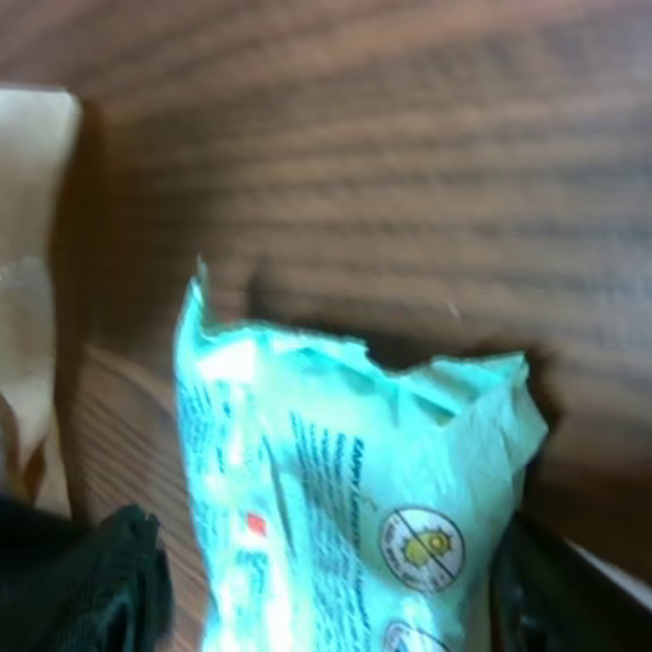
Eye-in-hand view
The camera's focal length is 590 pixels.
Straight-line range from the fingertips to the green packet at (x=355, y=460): 1.3cm.
